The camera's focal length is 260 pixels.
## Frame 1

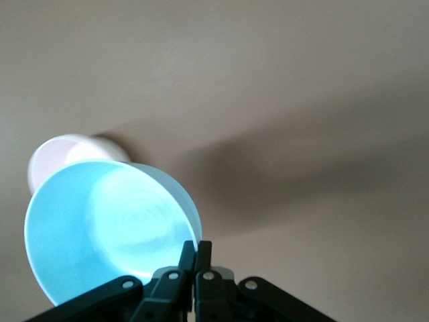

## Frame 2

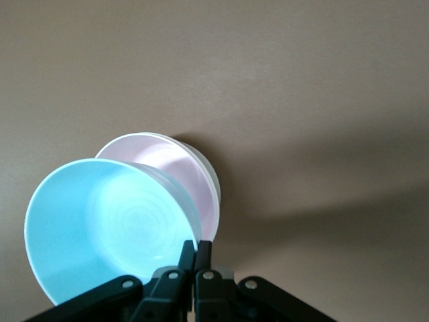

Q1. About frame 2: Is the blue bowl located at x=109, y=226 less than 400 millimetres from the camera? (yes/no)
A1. Yes.

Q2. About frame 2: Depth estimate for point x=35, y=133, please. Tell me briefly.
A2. Looks like 303 millimetres.

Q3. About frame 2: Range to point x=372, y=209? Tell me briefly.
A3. Roughly 209 millimetres from the viewpoint.

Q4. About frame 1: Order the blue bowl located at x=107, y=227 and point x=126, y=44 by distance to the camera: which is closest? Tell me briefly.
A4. The blue bowl located at x=107, y=227 is the nearer one.

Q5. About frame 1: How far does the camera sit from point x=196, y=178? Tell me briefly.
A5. 333 millimetres or so.

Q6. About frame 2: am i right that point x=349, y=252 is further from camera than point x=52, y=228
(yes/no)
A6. Yes.

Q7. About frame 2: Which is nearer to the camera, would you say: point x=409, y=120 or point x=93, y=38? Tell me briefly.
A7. point x=409, y=120

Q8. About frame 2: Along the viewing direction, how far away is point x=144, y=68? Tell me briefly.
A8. About 250 millimetres from the camera.

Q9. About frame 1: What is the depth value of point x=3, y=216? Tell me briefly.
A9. 401 millimetres.

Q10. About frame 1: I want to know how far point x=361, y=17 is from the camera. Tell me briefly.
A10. Maybe 259 millimetres.

